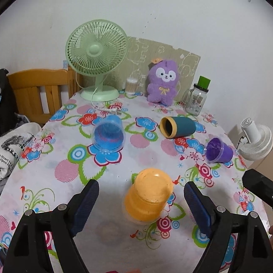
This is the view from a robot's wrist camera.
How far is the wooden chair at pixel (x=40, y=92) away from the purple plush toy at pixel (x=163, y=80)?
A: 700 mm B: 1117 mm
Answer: A
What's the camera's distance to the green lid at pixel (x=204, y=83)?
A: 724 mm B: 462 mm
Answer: B
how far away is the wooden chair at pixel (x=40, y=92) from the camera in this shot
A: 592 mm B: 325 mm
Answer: A
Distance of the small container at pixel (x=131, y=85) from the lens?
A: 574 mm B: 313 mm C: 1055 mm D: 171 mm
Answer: A
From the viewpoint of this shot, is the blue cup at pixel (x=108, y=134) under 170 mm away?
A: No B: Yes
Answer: A
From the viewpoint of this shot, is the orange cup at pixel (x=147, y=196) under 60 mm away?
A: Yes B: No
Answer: B
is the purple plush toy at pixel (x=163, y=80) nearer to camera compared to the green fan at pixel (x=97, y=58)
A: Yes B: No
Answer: B
